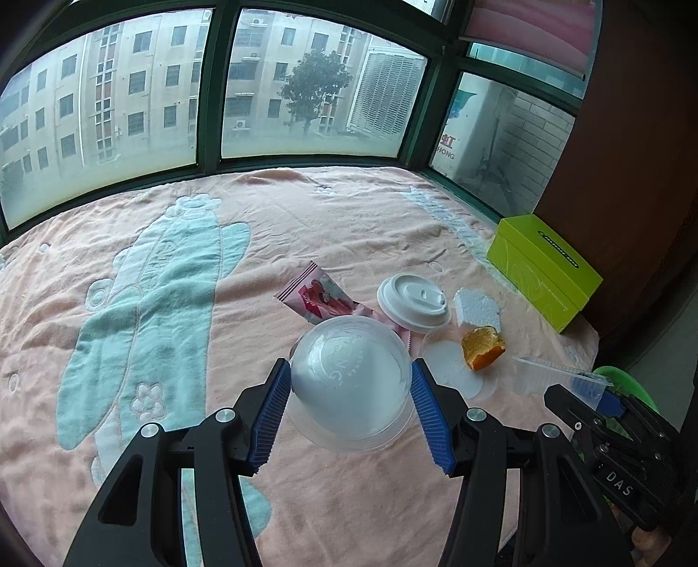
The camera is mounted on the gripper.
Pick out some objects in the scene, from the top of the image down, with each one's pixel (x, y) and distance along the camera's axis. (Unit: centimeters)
1. green box: [559, 282], 32.8 cm
2. pink snack wrapper: [313, 294], 24.1 cm
3. white plastic cup lid: [414, 302], 29.3 cm
4. white foam block: [474, 307], 30.0 cm
5. orange peel: [481, 346], 25.1 cm

